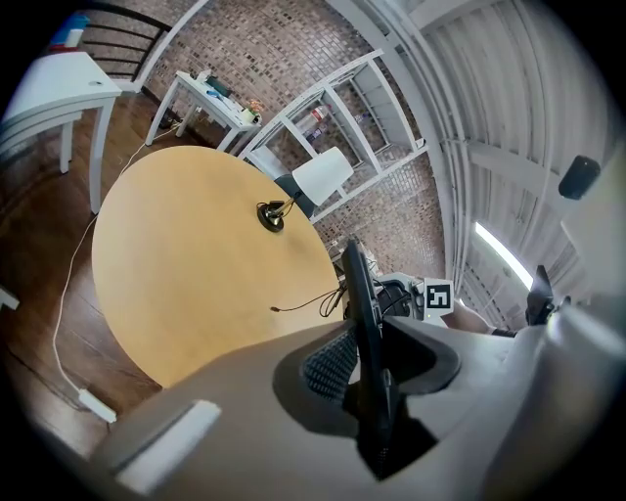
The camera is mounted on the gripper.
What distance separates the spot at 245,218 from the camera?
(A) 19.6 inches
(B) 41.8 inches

(A) 19.6 inches

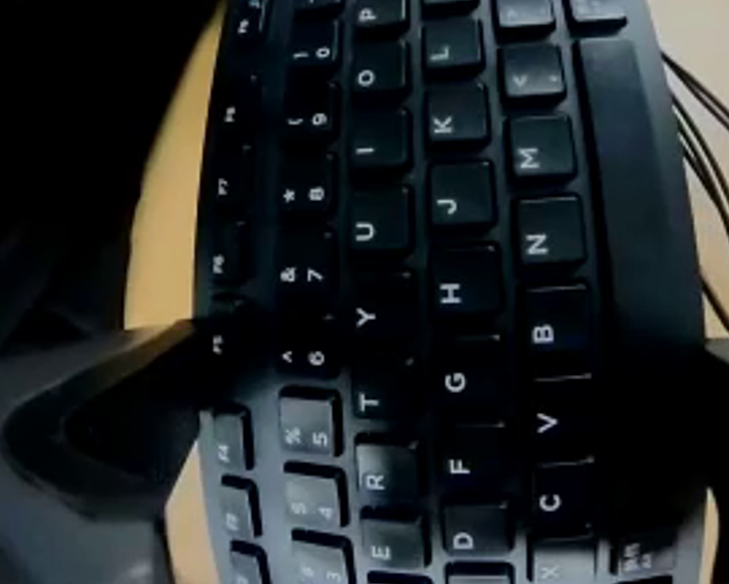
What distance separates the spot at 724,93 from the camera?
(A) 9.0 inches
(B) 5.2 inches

(B) 5.2 inches

